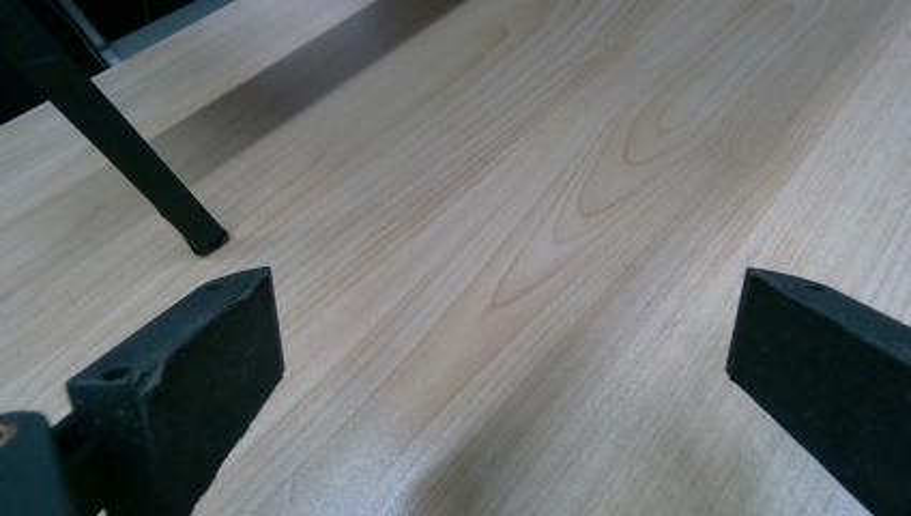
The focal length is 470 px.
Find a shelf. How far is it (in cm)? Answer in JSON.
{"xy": [129, 151], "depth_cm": 25.7}
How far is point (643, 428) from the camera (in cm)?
17.6
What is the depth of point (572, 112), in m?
0.319
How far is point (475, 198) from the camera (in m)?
0.284
